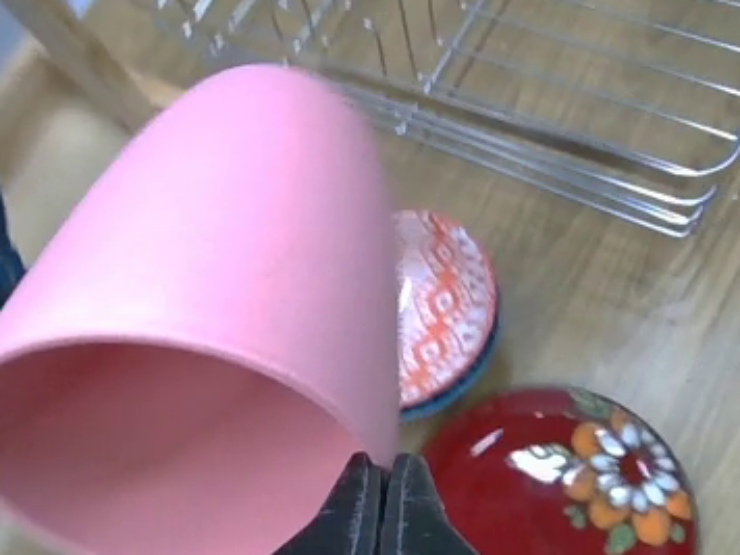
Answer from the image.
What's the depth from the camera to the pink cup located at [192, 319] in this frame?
From where the picture was taken, the pink cup located at [192, 319] is about 118 millimetres away.
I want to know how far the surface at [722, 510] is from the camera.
In camera coordinates, the surface at [722, 510] has a depth of 411 millimetres.
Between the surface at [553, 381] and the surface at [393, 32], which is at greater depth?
Checking the surface at [553, 381] against the surface at [393, 32], the farther from the camera turns out to be the surface at [393, 32].
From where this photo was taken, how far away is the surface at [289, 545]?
The surface at [289, 545] sits 98 millimetres from the camera.
